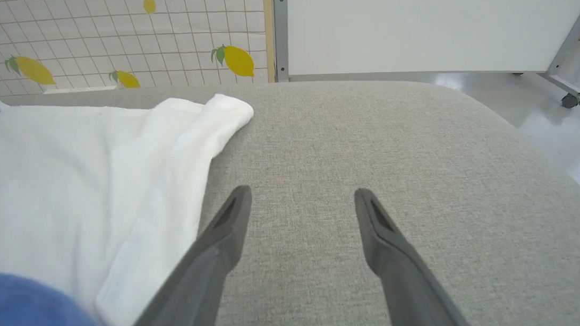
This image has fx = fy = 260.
<question>Please report the distance between the lens and the point at (x=475, y=83). Measure in centimeters.</question>
<answer>110.9</answer>
<question>Please report the distance between the lens and the white panel seen at (x=431, y=23). Measure in centimeters.</question>
<answer>89.6</answer>
<question>Please report the distance between the lens and the point at (x=100, y=186). Measure in centimeters.</question>
<answer>18.0</answer>
<question>Please report the distance between the lens and the point at (x=406, y=41). Measure in centimeters.</question>
<answer>93.4</answer>
<question>Please report the distance between the lens and the point at (x=531, y=234). Measure in centimeters.</question>
<answer>16.8</answer>
<question>Please report the distance between the lens and the point at (x=269, y=74). Measure in centimeters.</question>
<answer>80.2</answer>
